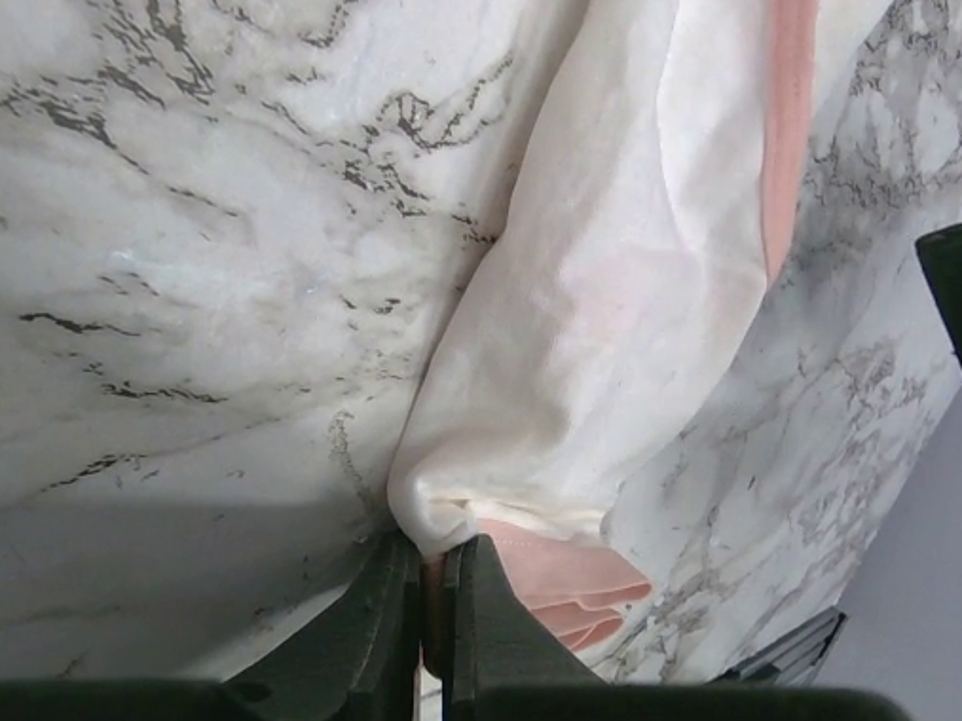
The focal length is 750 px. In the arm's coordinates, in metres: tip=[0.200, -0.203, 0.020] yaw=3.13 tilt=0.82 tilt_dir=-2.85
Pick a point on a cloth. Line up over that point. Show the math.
Cloth: at (600, 323)
Spot straight below the gripper: (407, 526)
Offset right in the picture ≈ 0.034 m
Offset up in the picture ≈ 0.040 m
Picture right, in the arm's axes = (cos(yaw), sin(yaw)) = (cos(3.13), sin(3.13)) = (-1.000, 0.012)
Picture up, in the arm's axes = (-sin(yaw), cos(yaw)) = (-0.012, -1.000)
Move = offset right · picture right + offset up · picture up = 0.034 · (-1.000, 0.012) + 0.040 · (-0.012, -1.000) = (-0.034, -0.040) m
New position = tip + move = (0.200, -0.203) + (-0.034, -0.040) = (0.166, -0.243) m
Distance to move = √((-0.034)² + (-0.040)²) = 0.052 m
Already lined up (within 0.02 m)? 0.052 ≥ 0.02, so no
